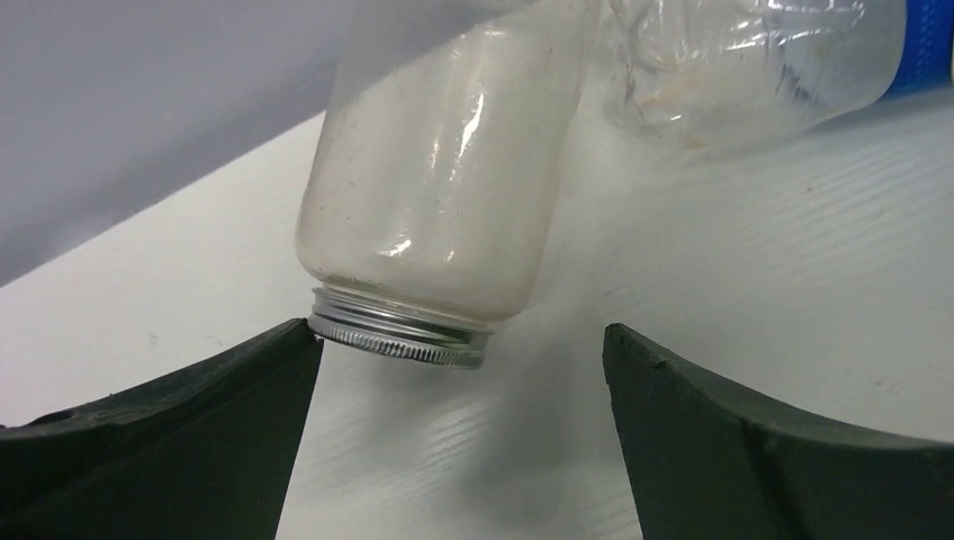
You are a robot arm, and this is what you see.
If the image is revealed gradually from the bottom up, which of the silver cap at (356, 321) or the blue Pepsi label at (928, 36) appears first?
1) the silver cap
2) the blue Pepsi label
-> 1
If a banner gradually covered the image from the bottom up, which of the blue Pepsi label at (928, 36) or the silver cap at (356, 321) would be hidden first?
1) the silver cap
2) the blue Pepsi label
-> 1
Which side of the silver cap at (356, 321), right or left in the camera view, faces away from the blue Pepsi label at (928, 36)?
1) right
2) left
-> 2
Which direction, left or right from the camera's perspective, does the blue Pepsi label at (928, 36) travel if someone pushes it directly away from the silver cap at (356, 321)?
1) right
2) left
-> 1
